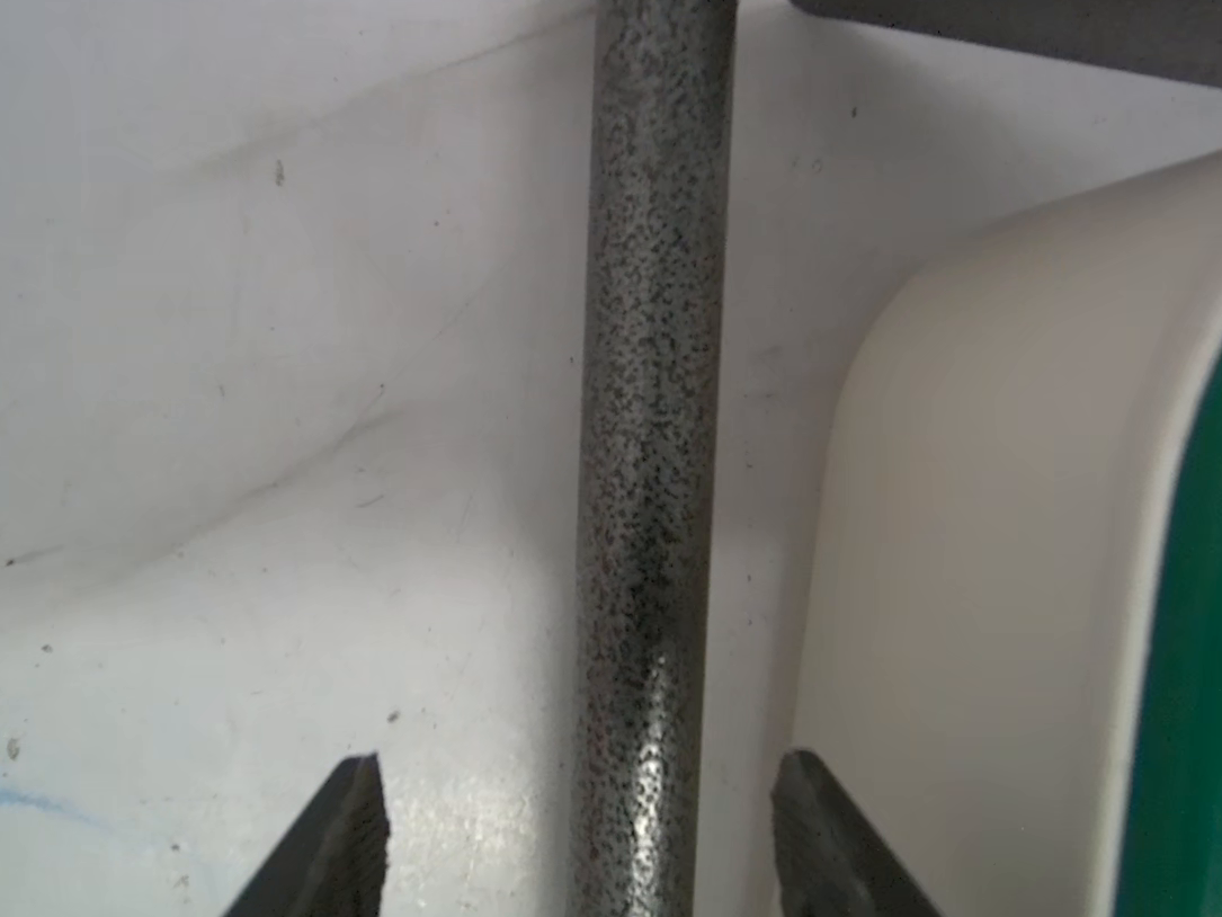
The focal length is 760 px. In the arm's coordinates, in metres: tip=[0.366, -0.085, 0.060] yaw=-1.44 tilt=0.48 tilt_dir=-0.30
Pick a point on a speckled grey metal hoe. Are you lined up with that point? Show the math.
Speckled grey metal hoe: pixel (649, 381)
Spot straight below the gripper: (492, 641)
Error right in the image ≈ 0.020 m
Error up in the image ≈ 0.046 m
Image right, in the arm's axes = (cos(yaw), sin(yaw)) = (cos(-1.44), sin(-1.44)) = (0.130, -0.991)
Image up, in the arm's axes = (-sin(yaw), cos(yaw)) = (0.991, 0.130)
Move = error right × image right + error up × image up = 0.020 × (0.130, -0.991) + 0.046 × (0.991, 0.130) = (0.048, -0.014) m
New position = tip + move = (0.366, -0.085) + (0.048, -0.014) = (0.414, -0.099) m
Distance to move = √(0.048² + (-0.014)²) = 0.050 m
Lined up (within 0.02 m)? 0.050 ≥ 0.02, so no
